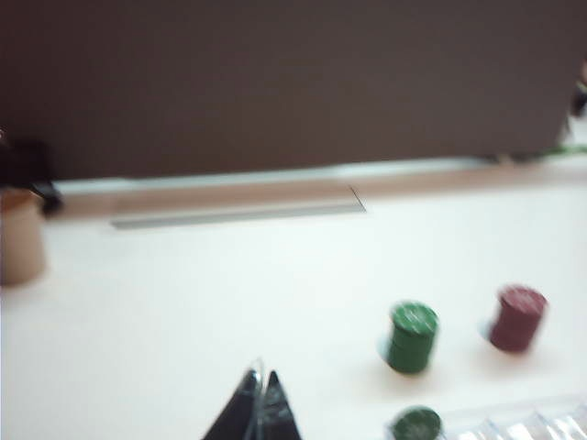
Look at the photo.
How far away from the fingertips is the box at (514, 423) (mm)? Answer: 315 millimeters
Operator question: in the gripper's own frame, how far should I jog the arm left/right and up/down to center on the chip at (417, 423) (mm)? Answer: 90 millimeters right / 189 millimeters down
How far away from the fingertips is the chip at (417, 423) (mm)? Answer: 244 millimeters
